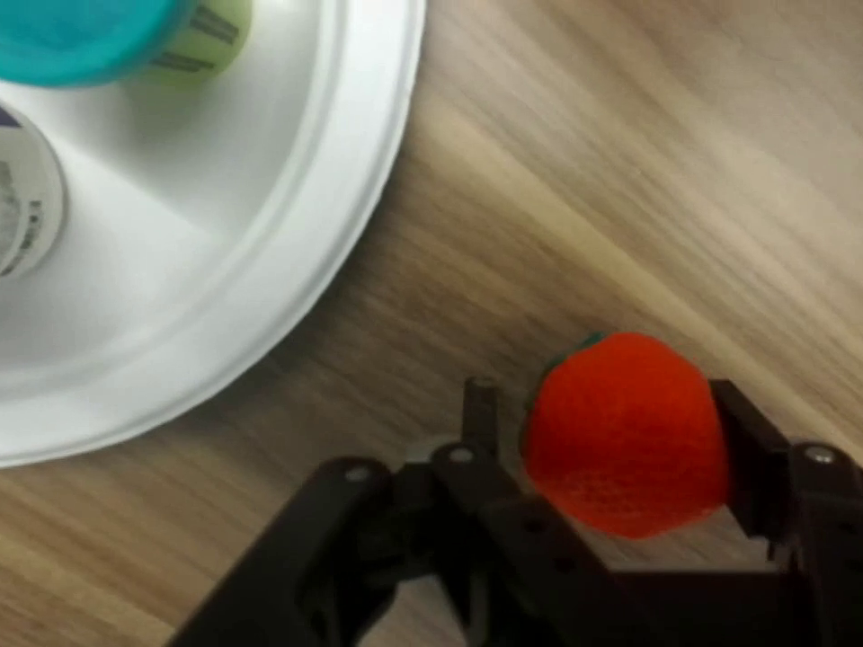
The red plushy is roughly 45 mm across.
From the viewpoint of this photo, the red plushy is 139 mm away.
